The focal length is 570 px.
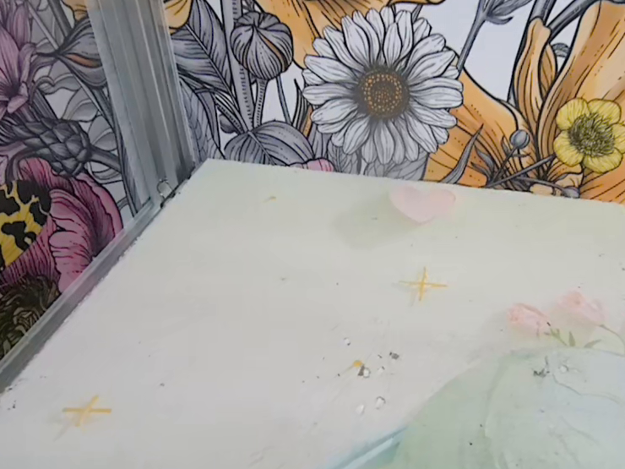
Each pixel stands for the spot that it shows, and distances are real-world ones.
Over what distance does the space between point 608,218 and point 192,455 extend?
0.33 m

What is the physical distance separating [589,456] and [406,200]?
23.4 centimetres

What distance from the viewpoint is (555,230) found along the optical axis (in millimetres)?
396

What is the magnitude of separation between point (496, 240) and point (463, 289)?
6.0cm

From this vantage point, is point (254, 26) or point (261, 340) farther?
point (254, 26)

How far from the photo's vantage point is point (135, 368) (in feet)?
1.07

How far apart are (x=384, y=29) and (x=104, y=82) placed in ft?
0.71

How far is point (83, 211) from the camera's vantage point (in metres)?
0.46

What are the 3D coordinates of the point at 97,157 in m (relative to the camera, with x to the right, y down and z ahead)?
(-0.156, -0.053, 0.472)

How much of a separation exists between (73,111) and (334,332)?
0.809 ft

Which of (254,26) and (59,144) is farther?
(254,26)

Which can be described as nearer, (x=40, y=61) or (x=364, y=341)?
(x=364, y=341)

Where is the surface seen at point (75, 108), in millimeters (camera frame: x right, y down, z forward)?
(-161, -81, 446)

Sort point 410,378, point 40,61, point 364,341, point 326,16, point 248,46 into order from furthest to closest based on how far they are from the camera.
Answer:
point 248,46
point 326,16
point 40,61
point 364,341
point 410,378

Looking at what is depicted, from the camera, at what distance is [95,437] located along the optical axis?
291 millimetres

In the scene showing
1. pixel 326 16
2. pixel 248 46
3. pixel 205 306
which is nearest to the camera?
pixel 205 306

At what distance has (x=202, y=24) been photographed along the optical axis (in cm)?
48.4

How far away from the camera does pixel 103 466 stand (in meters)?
0.28

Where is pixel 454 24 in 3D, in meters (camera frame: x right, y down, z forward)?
(0.107, -0.144, 0.415)

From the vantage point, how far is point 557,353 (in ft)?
0.99

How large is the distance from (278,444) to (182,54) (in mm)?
335

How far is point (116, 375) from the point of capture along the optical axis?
1.061 feet

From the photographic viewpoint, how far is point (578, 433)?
10.15 inches
